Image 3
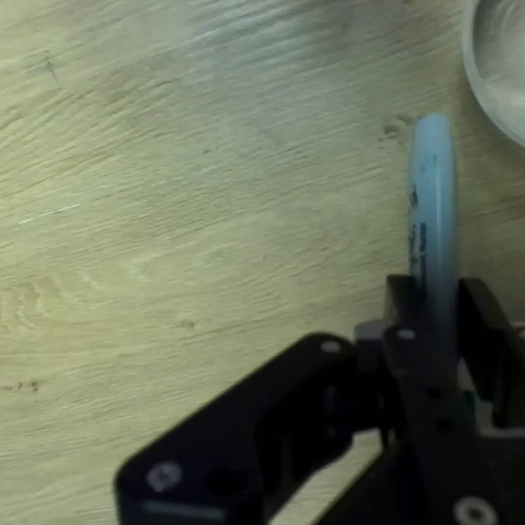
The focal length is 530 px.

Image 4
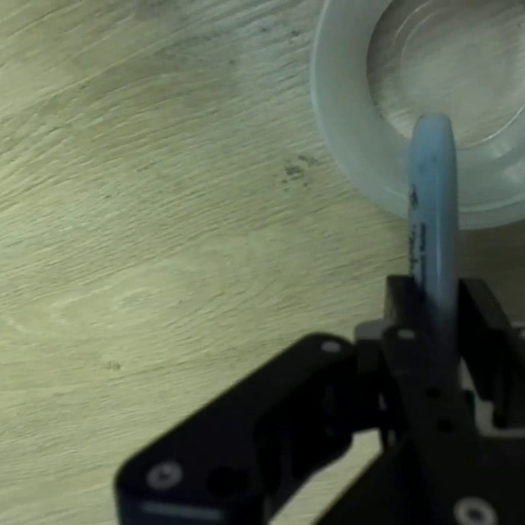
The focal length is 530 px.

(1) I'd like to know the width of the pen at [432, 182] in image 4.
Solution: Approximately 0.6 inches
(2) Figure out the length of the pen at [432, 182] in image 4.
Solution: Approximately 2.6 inches
